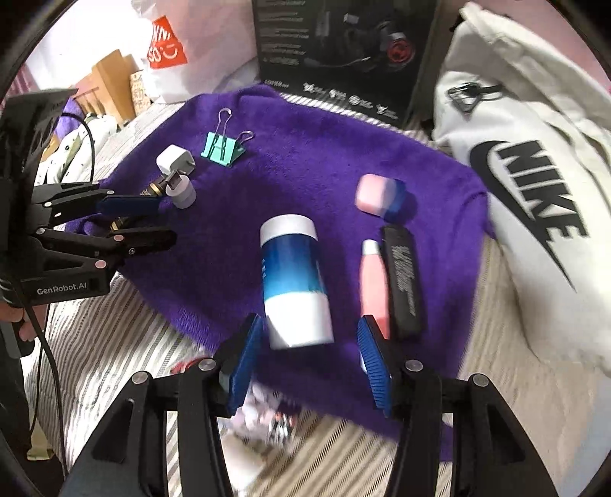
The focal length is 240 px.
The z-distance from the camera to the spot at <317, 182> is 7.6 in.
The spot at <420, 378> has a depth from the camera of 2.6 in.
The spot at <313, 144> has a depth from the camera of 8.2 in.
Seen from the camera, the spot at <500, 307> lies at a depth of 6.0 in.
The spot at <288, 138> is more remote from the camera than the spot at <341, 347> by 2.8 in.
